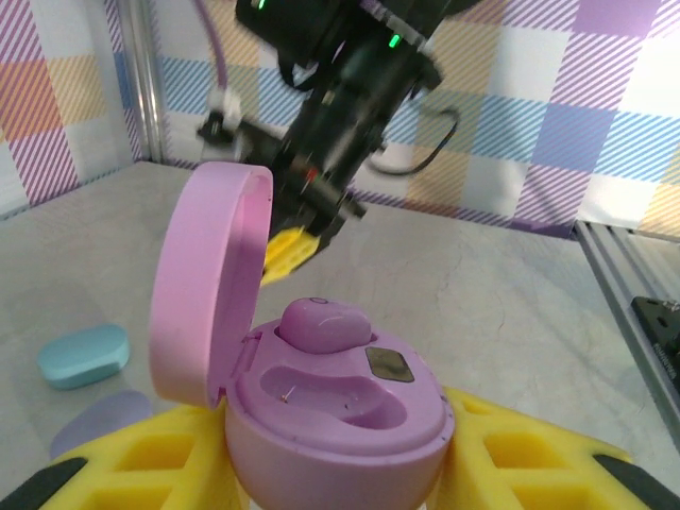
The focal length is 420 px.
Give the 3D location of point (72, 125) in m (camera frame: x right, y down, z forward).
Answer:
(-0.386, -0.193, 0.611)

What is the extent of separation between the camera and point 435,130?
2.092 feet

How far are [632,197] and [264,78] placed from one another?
1.938ft

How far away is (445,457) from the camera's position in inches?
2.63

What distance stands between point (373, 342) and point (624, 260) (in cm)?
58.0

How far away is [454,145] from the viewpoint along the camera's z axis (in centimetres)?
64.0

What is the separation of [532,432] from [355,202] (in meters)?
0.251

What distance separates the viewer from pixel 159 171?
68.6 cm

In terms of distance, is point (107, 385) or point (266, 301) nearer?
point (107, 385)

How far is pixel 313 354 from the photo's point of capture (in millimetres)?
79

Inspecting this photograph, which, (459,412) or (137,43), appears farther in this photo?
(137,43)

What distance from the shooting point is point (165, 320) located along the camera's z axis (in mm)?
51

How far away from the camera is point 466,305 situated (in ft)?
1.404

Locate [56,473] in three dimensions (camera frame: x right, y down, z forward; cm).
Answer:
(-3.8, 3.0, 5.7)

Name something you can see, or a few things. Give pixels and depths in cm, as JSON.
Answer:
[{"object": "open charging case", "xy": [351, 441], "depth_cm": 5.6}]

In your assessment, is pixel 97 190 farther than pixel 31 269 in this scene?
Yes

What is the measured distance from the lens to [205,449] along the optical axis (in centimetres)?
6.4

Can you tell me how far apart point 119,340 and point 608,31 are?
655mm
